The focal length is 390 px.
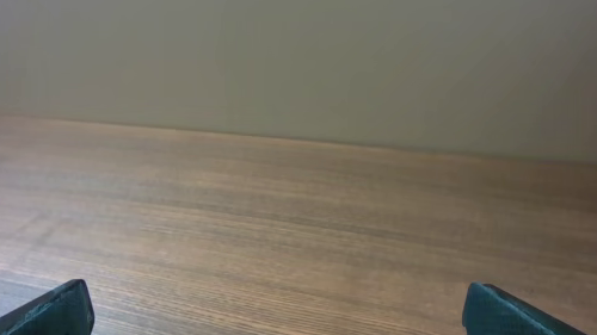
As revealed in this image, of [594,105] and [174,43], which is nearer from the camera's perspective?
[594,105]

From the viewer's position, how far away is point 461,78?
548mm

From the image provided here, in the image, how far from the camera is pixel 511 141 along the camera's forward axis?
57.6 centimetres

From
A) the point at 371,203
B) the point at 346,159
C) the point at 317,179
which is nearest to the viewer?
the point at 371,203

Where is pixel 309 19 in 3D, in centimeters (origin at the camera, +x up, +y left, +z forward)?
(21.3, -1.6, 55.2)

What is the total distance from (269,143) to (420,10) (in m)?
0.295

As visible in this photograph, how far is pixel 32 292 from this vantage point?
34.3cm

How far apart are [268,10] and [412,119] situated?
27.0cm

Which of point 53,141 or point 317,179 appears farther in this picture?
point 53,141

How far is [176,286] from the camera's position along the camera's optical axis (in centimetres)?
35.2

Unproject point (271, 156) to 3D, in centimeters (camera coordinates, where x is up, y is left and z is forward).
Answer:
(1.7, 4.1, 58.9)

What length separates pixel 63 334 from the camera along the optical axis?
0.267ft

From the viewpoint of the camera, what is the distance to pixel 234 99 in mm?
638

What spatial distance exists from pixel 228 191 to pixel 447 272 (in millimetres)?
273

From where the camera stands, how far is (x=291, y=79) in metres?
0.601

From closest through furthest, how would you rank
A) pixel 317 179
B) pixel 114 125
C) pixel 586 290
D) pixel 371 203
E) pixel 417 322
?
pixel 417 322 < pixel 586 290 < pixel 371 203 < pixel 317 179 < pixel 114 125

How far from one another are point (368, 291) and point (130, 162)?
0.400 meters

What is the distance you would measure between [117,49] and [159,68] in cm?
7.9

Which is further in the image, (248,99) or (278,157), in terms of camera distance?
(248,99)

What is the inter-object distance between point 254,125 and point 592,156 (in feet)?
1.662

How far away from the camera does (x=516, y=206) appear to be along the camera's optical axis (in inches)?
18.39

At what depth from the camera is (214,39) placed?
0.596 metres

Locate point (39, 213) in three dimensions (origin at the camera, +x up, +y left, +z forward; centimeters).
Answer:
(-5.6, 30.9, 45.2)
